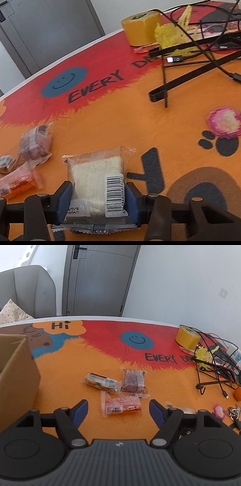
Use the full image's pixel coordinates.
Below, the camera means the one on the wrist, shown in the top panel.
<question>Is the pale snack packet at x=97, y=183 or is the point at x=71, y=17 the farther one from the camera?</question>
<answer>The point at x=71, y=17</answer>
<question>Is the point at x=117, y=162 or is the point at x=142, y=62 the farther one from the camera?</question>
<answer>The point at x=142, y=62</answer>
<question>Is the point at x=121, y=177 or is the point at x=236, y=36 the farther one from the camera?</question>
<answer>The point at x=236, y=36</answer>
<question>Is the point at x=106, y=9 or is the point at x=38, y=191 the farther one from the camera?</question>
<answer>The point at x=106, y=9</answer>
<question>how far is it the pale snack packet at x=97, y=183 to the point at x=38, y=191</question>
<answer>Approximately 0.101 m</answer>
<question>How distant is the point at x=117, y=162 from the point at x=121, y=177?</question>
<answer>Approximately 0.013 m</answer>
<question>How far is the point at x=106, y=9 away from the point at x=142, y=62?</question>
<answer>Approximately 1.406 m</answer>
